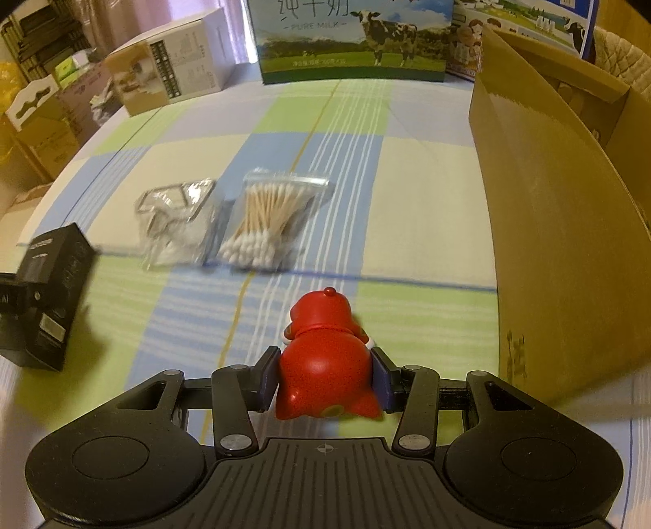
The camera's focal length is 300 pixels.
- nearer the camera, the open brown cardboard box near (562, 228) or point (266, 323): The open brown cardboard box near (562, 228).
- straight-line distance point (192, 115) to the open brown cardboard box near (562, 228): 44.0 centimetres.
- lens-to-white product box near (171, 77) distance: 35.1 centimetres.
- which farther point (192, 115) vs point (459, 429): Point (192, 115).
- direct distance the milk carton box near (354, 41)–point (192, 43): 23.3 centimetres.
